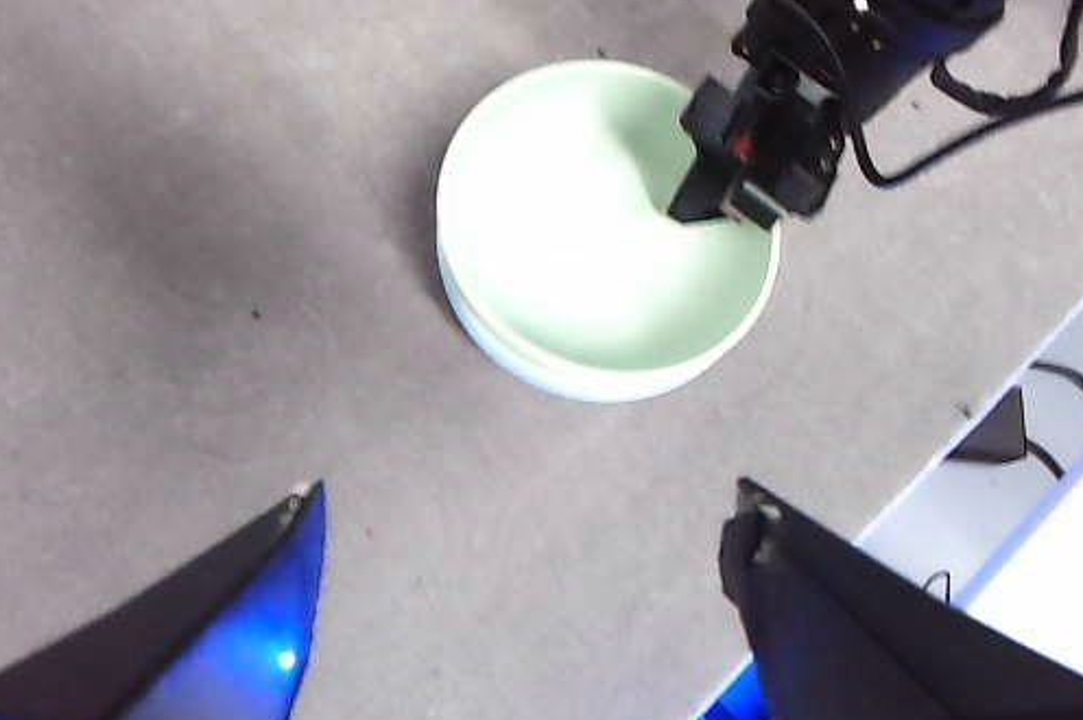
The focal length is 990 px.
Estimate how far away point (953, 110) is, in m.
0.53
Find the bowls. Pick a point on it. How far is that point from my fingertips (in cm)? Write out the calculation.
Where the fingertips would meet: at (528, 515), depth ≈ 13.3 cm
Bowls: at (568, 238), depth ≈ 44.2 cm
Ahead = object depth - fingertip depth = 44.2 - 13.3 = 30.9 cm
Right of the fingertips ≈ 1.8 cm
Down from the fingertips ≈ -6.1 cm
Total distance = √(ahead² + right² + down²) = √(30.9² + 1.8² + (-6.1)²) = 31.5 cm
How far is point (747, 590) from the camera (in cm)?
12.2
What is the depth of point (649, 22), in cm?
52.1
